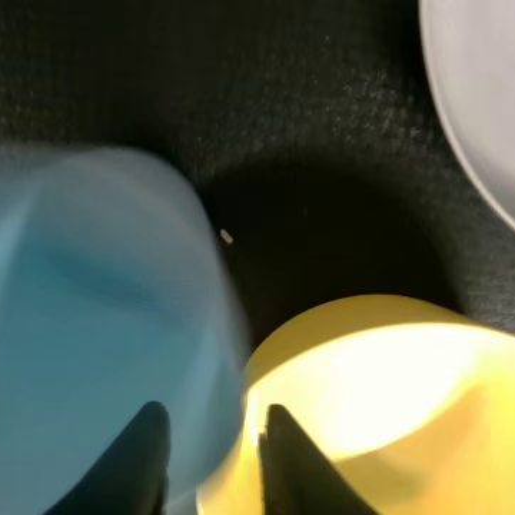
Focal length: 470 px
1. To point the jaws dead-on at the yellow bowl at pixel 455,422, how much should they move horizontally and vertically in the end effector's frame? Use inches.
Right by 3.6 in; down by 2.3 in
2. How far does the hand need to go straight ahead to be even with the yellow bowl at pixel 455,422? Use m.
~0.061 m
